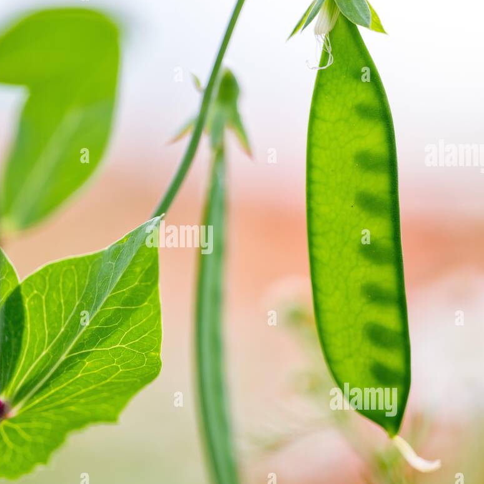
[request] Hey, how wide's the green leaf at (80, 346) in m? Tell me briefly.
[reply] 0.026 m or so.
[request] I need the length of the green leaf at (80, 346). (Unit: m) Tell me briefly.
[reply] It comes to about 0.047 m.
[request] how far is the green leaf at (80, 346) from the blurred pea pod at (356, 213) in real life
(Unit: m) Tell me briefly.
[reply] Estimated: 0.050 m.
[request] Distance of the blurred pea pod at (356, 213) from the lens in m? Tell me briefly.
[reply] Depth: 0.184 m.
